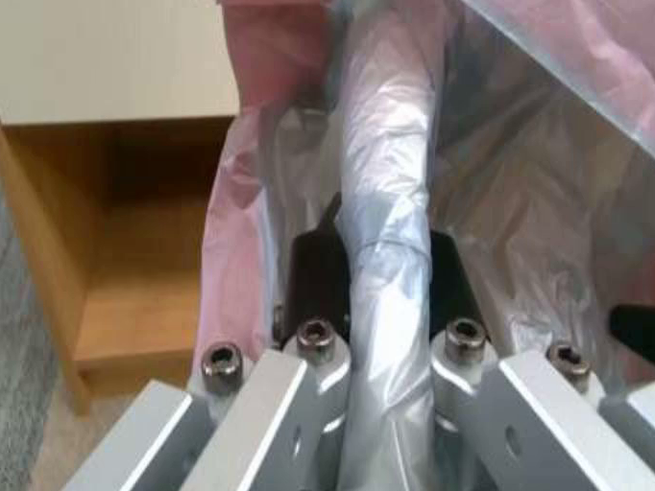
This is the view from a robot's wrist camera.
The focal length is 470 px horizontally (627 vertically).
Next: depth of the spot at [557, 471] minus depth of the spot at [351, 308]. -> -0.033 meters.
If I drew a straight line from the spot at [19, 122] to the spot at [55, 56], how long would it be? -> 0.052 meters.
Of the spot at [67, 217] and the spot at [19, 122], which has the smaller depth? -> The spot at [19, 122].
